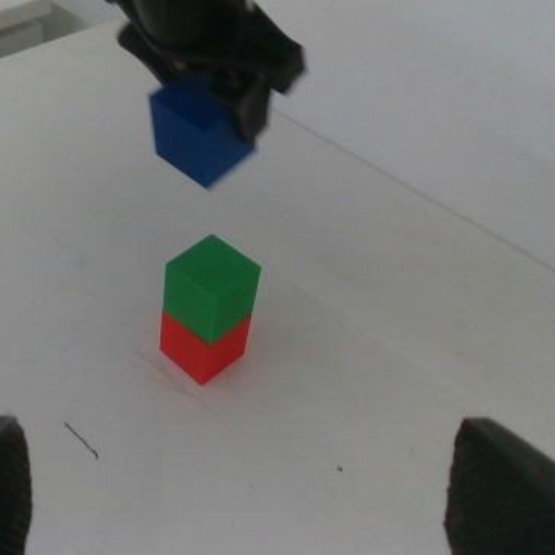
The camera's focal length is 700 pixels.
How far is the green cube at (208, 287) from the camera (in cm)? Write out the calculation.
Physical size ~ 6.9 cm
Endpoints: (182, 324), (236, 251)
Size in pixels = sqrt((236 - 182)**2 + (324 - 251)**2) = 91 px
Depth = focal length * physical size / size in pixels = 700 * 6.9 / 91 = 53.1 cm
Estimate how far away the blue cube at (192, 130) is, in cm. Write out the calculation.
Physical size ~ 6.5 cm
Endpoints: (162, 86), (222, 175)
Size in pixels = sqrt((222 - 162)**2 + (175 - 86)**2) = 107 px
Depth = focal length * physical size / size in pixels = 700 * 6.5 / 107 = 42.5 cm
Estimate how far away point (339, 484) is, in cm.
51.3
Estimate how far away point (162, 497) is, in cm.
49.4
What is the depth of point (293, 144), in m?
0.803
